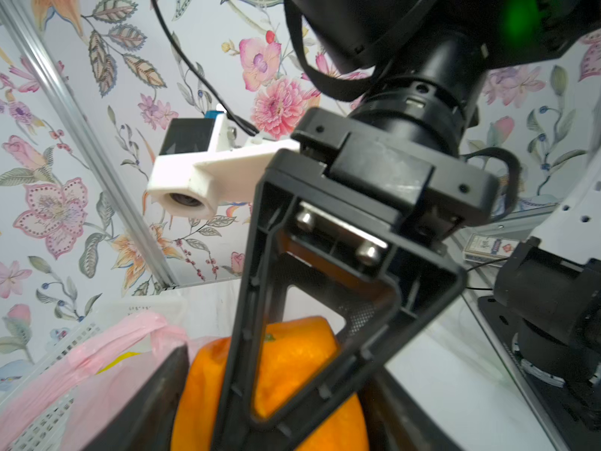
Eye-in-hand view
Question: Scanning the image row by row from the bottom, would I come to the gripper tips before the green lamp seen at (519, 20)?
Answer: Yes.

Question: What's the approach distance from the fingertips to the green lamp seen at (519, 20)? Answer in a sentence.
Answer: Counting only the direction the gripper points, the green lamp seen at (519, 20) is ahead of the jaw tips by 6.5 centimetres.

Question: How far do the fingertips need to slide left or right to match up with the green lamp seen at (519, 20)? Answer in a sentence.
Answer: Lining my fingers up with the green lamp seen at (519, 20) takes a sideways move of 10.2 centimetres to the right.

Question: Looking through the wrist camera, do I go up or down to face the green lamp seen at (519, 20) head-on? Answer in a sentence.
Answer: To aim directly at the green lamp seen at (519, 20), the end effector must shift, in its own camera frame, up.

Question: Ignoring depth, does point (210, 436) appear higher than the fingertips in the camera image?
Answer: No.

